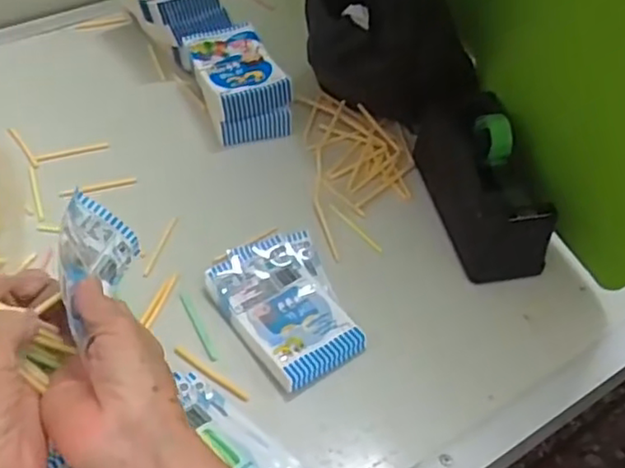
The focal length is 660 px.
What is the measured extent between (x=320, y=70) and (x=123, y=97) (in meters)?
0.20

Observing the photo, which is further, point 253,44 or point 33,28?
point 33,28

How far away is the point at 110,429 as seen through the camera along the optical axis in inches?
11.87

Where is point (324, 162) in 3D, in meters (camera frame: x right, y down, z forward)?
(0.011, -0.063, 0.579)

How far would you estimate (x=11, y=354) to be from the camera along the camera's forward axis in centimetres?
31.1

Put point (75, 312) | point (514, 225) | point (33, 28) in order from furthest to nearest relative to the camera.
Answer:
point (33, 28) > point (514, 225) > point (75, 312)

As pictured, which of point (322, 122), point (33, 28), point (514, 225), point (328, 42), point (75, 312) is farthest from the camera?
point (33, 28)

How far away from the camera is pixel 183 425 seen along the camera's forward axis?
0.31 metres

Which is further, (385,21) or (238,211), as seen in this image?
(238,211)

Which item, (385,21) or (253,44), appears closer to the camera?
(385,21)

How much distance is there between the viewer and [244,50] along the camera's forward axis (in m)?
0.61

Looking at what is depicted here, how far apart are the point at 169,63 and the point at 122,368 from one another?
429 millimetres

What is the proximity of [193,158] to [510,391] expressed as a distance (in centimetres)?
33.0

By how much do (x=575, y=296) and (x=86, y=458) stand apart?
372mm

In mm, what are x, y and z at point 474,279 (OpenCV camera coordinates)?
(126, 35, 511)

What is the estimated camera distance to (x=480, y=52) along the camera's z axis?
56.4cm

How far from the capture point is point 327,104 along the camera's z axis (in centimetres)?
63.1

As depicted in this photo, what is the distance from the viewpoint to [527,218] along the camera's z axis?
0.47 meters

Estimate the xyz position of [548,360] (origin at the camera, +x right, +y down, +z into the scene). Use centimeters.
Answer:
(16.9, 9.1, 47.2)

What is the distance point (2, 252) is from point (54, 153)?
0.12 metres

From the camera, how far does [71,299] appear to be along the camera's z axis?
369 mm

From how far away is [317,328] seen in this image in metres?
0.46

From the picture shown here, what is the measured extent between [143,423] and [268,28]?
54.3 centimetres
